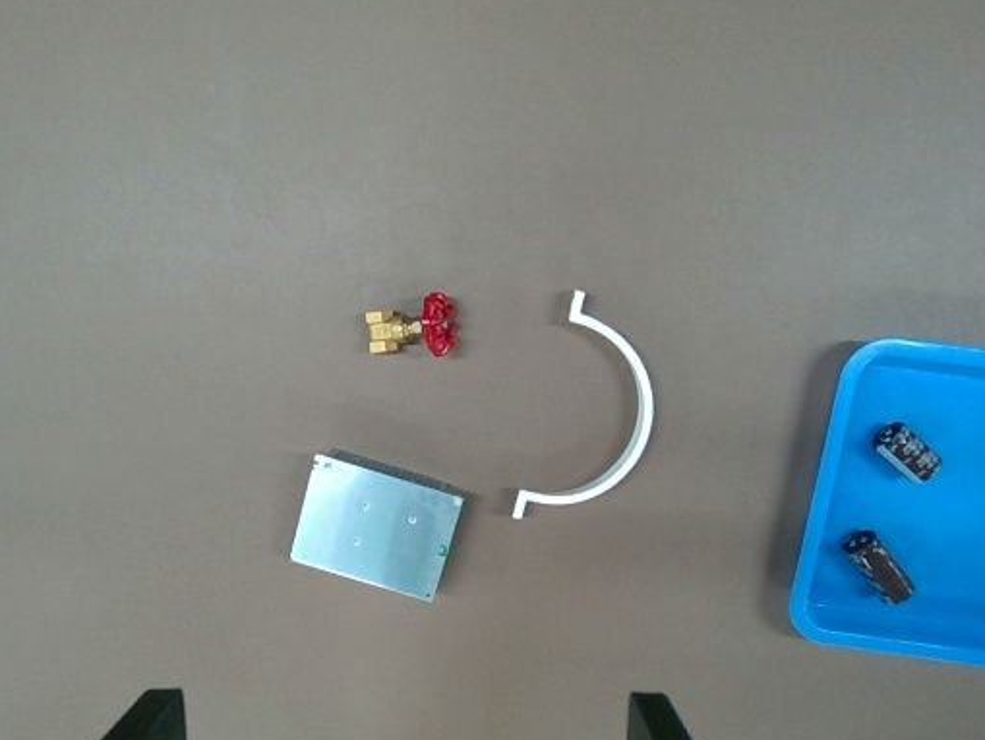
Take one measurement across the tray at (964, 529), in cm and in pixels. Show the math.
Real span ~ 26.0 cm
Edge pixels: (925, 656), (966, 349)
Span in the image = sqrt((966 - 925)**2 + (656 - 349)**2) = 310 px
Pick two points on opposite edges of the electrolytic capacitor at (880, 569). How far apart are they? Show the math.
Real span ~ 7.0 cm
Edge pixels: (852, 533), (905, 600)
Span in the image = sqrt((905 - 852)**2 + (600 - 533)**2) = 85 px
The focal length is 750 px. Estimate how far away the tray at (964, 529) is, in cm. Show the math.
Distance from the camera = focal length * real span / span in the image = 750 * 26.0 / 310 = 62.9 cm
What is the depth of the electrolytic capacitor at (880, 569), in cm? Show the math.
Distance from the camera = focal length * real span / span in the image = 750 * 7.0 / 85 = 61.8 cm
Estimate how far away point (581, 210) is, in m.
0.615
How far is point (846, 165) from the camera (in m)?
0.596
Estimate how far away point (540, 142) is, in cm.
60.8
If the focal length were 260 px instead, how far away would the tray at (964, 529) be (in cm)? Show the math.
Distance from the camera = focal length * real span / span in the image = 260 * 26.0 / 310 = 21.8 cm
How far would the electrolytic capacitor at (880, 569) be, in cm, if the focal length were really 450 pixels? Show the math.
Distance from the camera = focal length * real span / span in the image = 450 * 7.0 / 85 = 37.1 cm
